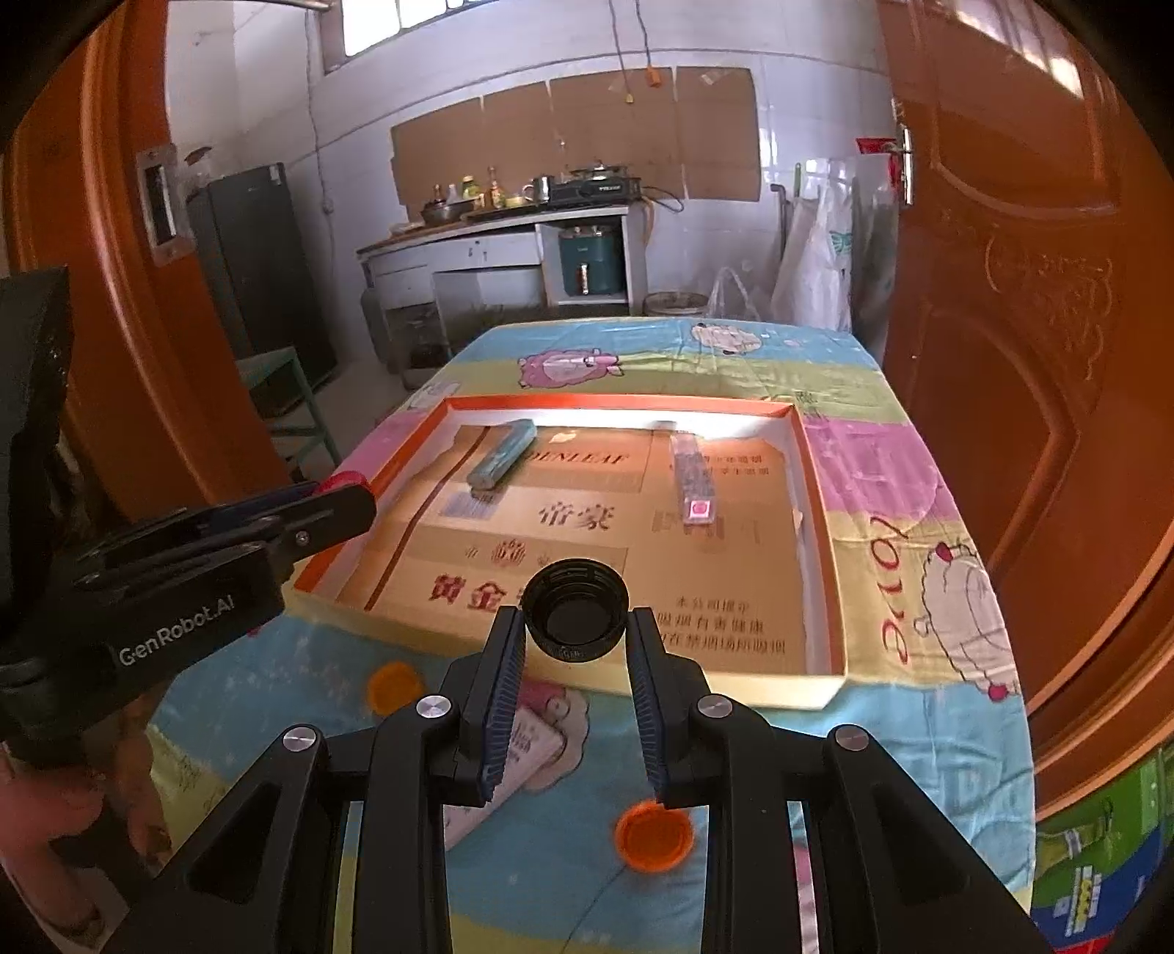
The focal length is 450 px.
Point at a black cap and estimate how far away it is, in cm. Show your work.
Location: (577, 601)
Endpoints: (574, 558), (574, 662)
Apparent size = 662 - 558 = 104 px
Real size ≈ 3.0 cm
Distance from the camera = focal length * real size / apparent size = 450 * 3.0 / 104 = 13.0 cm
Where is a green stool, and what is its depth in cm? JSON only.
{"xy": [254, 369], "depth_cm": 122.6}
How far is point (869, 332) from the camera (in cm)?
122.2
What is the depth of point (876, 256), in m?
1.11
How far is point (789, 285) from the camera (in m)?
1.21
